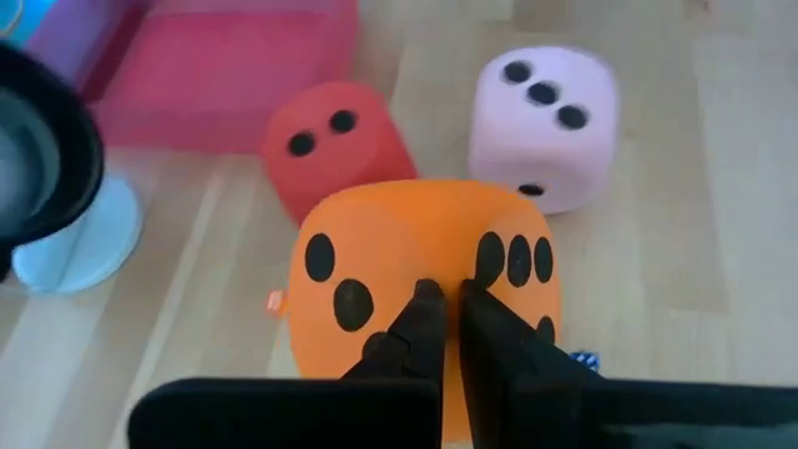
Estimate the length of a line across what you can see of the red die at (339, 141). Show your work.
True span ≈ 8.0 cm
Edges: (267, 170), (391, 121)
Span in the image = √((391 − 267)² + (170 − 121)²) = 133 px
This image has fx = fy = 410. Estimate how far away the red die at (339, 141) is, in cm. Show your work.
Distance = focal length × true span ÷ span in the image = 410 × 8.0 ÷ 133 = 24.7 cm
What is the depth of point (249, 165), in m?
0.344
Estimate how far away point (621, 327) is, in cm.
25.8
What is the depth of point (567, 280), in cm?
27.4
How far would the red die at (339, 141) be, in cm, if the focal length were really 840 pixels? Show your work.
Distance = focal length × true span ÷ span in the image = 840 × 8.0 ÷ 133 = 50.5 cm
